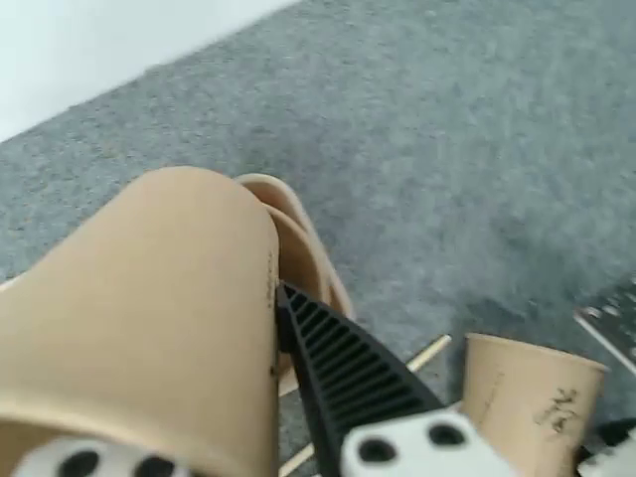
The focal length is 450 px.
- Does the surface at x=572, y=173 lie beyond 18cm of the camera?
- yes
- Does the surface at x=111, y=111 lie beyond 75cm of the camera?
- no
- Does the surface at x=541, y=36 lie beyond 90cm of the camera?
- no
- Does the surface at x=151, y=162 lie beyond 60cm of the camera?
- no
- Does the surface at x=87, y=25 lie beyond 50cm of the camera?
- no
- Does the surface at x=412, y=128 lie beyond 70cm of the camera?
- no
